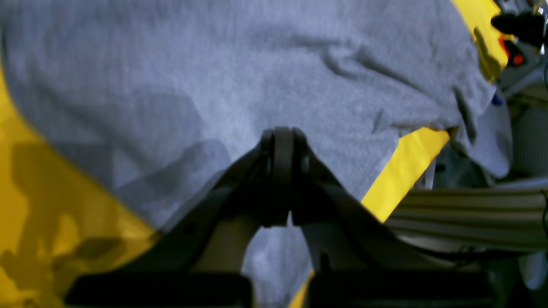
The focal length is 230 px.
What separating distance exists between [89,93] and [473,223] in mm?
432

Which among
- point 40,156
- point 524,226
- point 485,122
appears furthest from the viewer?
point 485,122

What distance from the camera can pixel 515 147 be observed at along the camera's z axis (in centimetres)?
118.4

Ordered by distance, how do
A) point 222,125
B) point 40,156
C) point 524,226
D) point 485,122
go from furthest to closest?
point 485,122
point 524,226
point 222,125
point 40,156

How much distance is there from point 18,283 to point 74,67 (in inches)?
4.92

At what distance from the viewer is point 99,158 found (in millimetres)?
142

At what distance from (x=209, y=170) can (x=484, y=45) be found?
24.95 inches

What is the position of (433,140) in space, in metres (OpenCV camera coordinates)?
(0.225, -0.024, 0.337)

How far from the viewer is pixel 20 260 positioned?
122mm

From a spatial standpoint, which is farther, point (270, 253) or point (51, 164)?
point (270, 253)

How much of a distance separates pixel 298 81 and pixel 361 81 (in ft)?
0.288

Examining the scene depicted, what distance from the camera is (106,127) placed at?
145mm

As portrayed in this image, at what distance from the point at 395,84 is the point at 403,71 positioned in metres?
0.034

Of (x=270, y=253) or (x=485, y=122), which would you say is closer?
(x=270, y=253)

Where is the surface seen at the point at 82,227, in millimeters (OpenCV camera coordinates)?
(-116, 42, 136)

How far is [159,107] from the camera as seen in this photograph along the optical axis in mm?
160

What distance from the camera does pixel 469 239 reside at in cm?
32.6

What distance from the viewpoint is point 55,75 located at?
0.135m

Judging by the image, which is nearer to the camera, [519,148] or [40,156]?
[40,156]

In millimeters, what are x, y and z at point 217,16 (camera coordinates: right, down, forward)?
(-51, -117, 194)

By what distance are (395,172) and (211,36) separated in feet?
0.813

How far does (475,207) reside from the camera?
31.4 centimetres

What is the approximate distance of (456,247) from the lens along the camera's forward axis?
1.231 ft
